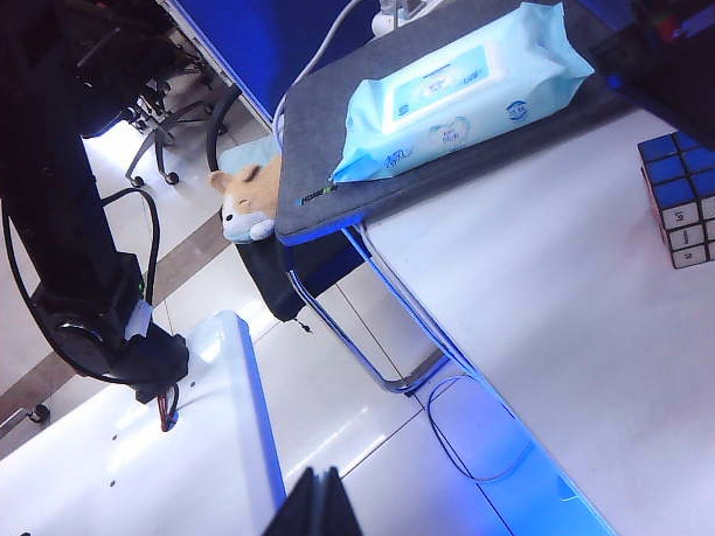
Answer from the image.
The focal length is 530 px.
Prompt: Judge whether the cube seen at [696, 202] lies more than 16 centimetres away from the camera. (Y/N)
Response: Y

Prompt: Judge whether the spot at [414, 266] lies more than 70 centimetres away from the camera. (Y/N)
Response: N

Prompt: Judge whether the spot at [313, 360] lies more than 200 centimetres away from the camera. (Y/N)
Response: N

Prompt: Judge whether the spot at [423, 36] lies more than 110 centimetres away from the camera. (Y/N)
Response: N

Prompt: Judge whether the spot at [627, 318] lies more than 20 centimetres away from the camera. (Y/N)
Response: Y

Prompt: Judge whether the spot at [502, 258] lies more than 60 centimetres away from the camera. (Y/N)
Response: N

